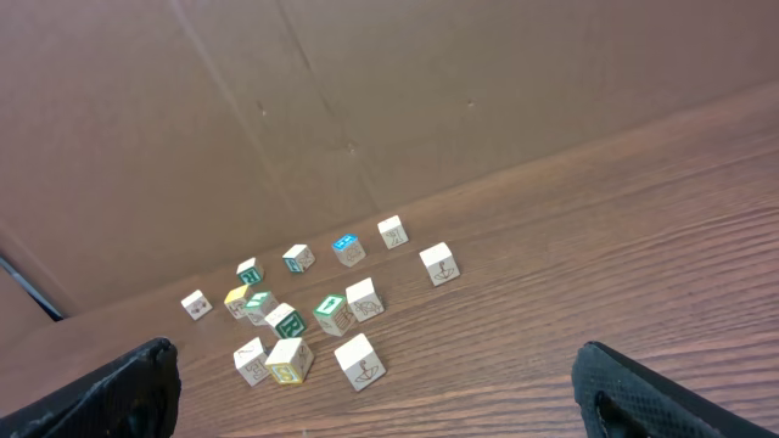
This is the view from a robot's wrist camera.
The forward offset of the pale block at column 363, row 369 from the gripper's fingertips along the gripper's axis is 177 millimetres.
To grasp the pale block at column 363, row 369, the jaws have to slide left.
